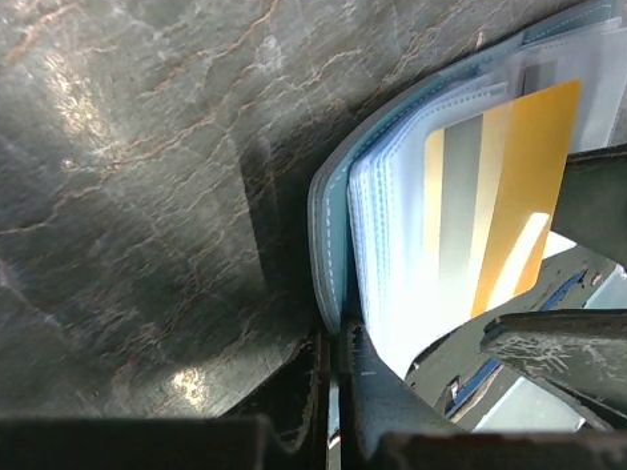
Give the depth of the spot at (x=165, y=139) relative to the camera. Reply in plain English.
That's 9 centimetres.

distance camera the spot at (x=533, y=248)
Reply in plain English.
18 centimetres.

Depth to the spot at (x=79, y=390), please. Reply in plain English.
The depth is 10 centimetres.

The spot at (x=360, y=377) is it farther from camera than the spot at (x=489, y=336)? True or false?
false

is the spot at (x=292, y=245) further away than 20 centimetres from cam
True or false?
false

